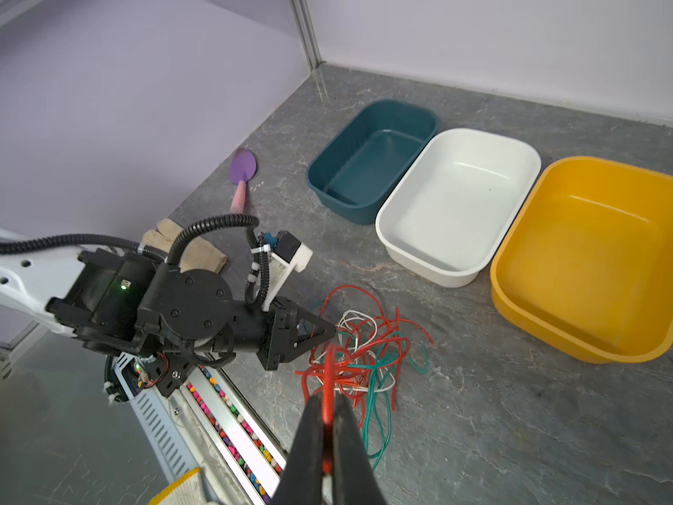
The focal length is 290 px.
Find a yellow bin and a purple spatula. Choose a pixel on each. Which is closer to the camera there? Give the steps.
Yellow bin: pixel (596, 263), depth: about 38.0 cm
Purple spatula: pixel (242, 166), depth: about 69.2 cm
Compare the depths: 38.0 < 69.2
Closer to the camera: yellow bin
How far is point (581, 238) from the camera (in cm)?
40.0
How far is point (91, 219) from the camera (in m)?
0.63
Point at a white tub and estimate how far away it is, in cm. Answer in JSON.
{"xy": [447, 213], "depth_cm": 47.9}
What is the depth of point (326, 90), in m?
0.77
